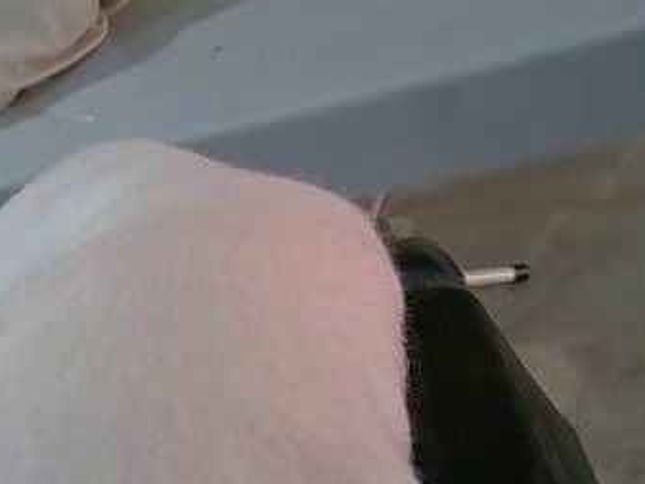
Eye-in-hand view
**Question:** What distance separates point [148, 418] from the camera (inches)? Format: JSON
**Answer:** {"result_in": 3.0}

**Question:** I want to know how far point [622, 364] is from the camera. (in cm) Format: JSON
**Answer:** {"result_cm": 110.2}

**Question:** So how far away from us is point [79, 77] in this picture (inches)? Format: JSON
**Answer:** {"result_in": 13.7}

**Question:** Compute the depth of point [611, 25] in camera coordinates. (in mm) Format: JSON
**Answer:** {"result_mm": 283}

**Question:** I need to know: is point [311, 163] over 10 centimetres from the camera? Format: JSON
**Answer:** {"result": true}

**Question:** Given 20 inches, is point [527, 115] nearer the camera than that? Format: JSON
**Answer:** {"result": true}

